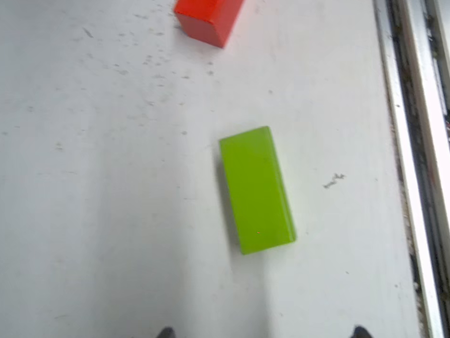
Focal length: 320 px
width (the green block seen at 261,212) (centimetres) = 3
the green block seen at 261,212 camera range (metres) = 0.17
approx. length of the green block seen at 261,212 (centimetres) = 6
